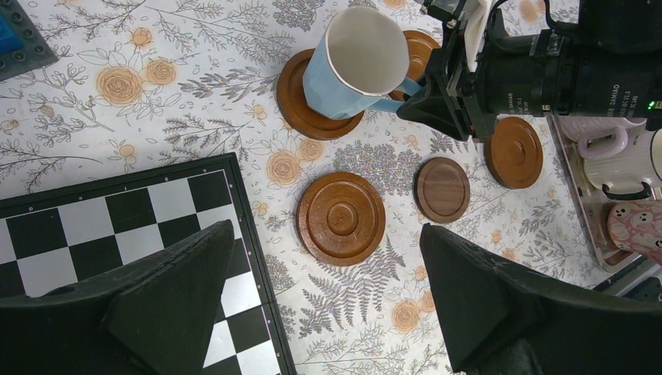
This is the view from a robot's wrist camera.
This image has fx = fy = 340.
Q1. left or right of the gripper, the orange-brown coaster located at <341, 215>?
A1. Right.

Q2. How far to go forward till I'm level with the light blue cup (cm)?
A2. 24.2 centimetres.

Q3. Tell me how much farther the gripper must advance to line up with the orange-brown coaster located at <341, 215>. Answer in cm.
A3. 15.2 centimetres.

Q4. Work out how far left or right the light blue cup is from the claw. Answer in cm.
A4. Right by 2.7 centimetres.

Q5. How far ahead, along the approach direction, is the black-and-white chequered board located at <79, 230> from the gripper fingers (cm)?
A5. 7.9 centimetres.

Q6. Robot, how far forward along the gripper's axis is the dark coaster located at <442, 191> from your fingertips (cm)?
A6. 20.7 centimetres.

